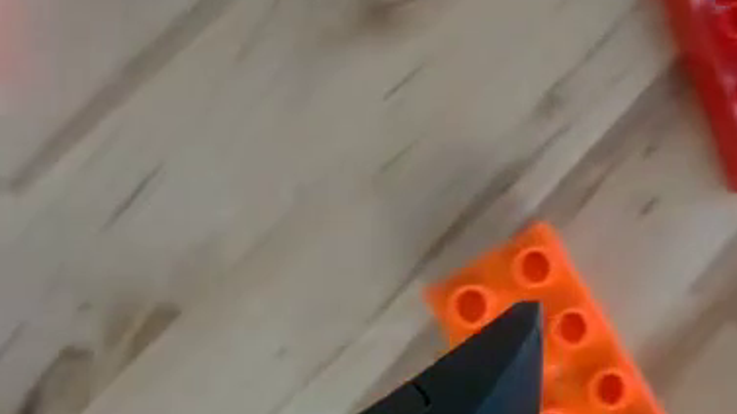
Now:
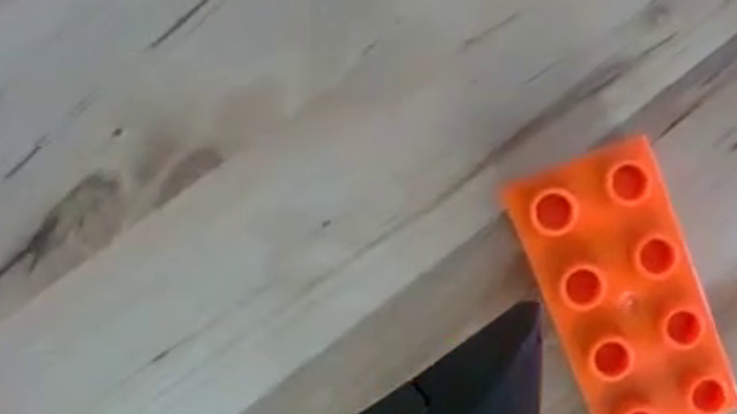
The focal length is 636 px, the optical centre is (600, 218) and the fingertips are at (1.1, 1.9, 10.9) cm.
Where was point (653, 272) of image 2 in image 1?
[573, 343]
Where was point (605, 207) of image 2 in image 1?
[516, 294]
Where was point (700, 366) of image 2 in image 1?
out of view
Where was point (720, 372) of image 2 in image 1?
out of view
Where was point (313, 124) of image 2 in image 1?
[257, 266]
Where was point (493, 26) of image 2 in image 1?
[403, 149]
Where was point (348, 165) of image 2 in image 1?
[293, 296]
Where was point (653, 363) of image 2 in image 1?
out of view
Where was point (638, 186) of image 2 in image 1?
[545, 268]
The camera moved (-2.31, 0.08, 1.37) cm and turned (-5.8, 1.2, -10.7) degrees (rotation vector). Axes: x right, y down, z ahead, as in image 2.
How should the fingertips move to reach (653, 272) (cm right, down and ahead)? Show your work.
In image 1: (573, 343)
Lens distortion: small
Without the rotation = (573, 343) rotated by (5.8, -1.2, 10.7) degrees = (544, 269)
Parallax in x = 544 - 653 = -109 px
Pixels from centre = 544 - 600 = -56 px
Depth = (focal length * move right - pixels from centre * move ahead) / parallax = (636 * (-2.31) - (-56) * 1.37) / (-109) = (-1469.16 - (-76.72)) / (-109) = -1392.44 / (-109) = 12.8 cm
Right of the camera = (x - centre x) * depth / focal length = (653 - 600) * 12.8 / 636 = 1.1 cm
Down from the camera = (y - centre y) * depth / focal length = (272 - 218) * 12.8 / 636 = 1.1 cm
From the fingertips = (right, down, depth) - fingertips = (1.1, 1.1, 12.8) - (1.1, 1.9, 10.9) = (0.0, -0.8, 1.9) cm
Would the fingertips close on that exact spot? no
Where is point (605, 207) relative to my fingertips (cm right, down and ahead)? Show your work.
In image 1: (516, 294)
Lens distortion: small
Without the rotation = (516, 294) rotated by (5.8, -1.2, 10.7) degrees = (496, 212)
Parallax in x = 496 - 605 = -109 px
Pixels from centre = 496 - 600 = -104 px
Depth = (focal length * move right - pixels from centre * move ahead) / parallax = (636 * (-2.31) - (-104) * 1.37) / (-109) = (-1469.16 - (-142.48)) / (-109) = -1326.68 / (-109) = 12.2 cm
Right of the camera = (x - centre x) * depth / focal length = (605 - 600) * 12.2 / 636 = 0.1 cm
Down from the camera = (y - centre y) * depth / focal length = (207 - 218) * 12.2 / 636 = -0.2 cm
From the fingertips = (right, down, depth) - fingertips = (0.1, -0.2, 12.2) - (1.1, 1.9, 10.9) = (-1.0, -2.1, 1.3) cm
Would the fingertips close on that exact spot? no
